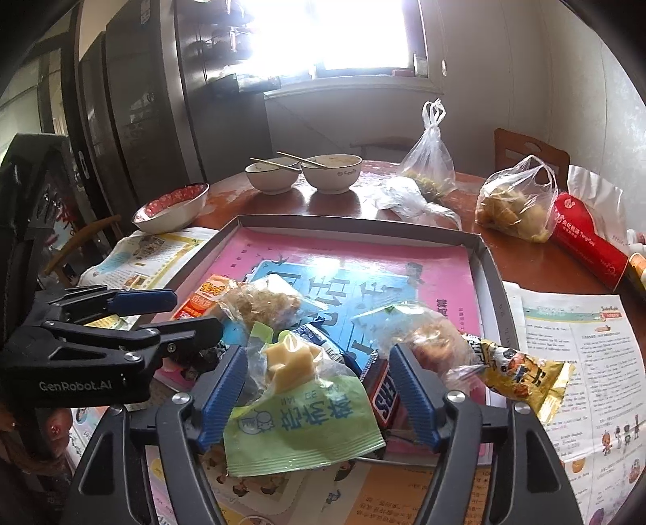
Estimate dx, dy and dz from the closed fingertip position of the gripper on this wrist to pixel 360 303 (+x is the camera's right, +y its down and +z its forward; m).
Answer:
(0.033, -0.018, 0.083)

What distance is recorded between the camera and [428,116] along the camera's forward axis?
0.334 m

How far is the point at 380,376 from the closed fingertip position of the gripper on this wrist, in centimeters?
3.7

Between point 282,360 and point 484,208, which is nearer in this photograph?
point 282,360

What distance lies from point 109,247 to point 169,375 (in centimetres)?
176.3

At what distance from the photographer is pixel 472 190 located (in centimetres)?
43.6

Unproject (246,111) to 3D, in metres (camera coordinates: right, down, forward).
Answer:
(-0.352, -0.808, 0.931)

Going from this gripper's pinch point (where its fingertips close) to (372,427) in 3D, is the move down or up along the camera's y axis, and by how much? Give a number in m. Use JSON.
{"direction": "down", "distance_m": 0.034}

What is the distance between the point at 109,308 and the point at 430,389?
199mm

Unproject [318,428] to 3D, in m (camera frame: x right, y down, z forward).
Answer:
(-0.001, 0.070, 0.104)

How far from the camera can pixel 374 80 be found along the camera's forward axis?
0.866 m

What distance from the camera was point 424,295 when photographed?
0.692ft

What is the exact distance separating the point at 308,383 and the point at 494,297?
17.2 centimetres

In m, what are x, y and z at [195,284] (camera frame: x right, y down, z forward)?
(-0.137, 0.002, 0.249)

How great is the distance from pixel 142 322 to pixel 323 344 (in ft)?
0.549

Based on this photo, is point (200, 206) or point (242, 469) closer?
point (242, 469)

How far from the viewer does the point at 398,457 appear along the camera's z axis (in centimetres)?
11.1

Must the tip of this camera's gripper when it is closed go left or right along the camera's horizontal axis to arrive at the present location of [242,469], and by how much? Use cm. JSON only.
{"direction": "left", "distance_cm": 3.8}

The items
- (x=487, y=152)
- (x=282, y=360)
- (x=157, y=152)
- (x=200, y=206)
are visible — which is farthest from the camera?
(x=487, y=152)

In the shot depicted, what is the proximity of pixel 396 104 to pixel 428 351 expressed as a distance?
122.8cm

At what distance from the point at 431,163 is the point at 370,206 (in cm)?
14.5

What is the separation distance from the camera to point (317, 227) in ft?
0.943

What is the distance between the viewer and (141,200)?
0.921 meters

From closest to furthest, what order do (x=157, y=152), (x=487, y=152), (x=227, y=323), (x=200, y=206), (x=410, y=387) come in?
1. (x=410, y=387)
2. (x=227, y=323)
3. (x=200, y=206)
4. (x=157, y=152)
5. (x=487, y=152)

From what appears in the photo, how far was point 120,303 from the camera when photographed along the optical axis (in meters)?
0.137

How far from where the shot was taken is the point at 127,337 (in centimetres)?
8.6

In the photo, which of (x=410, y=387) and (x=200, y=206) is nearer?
(x=410, y=387)
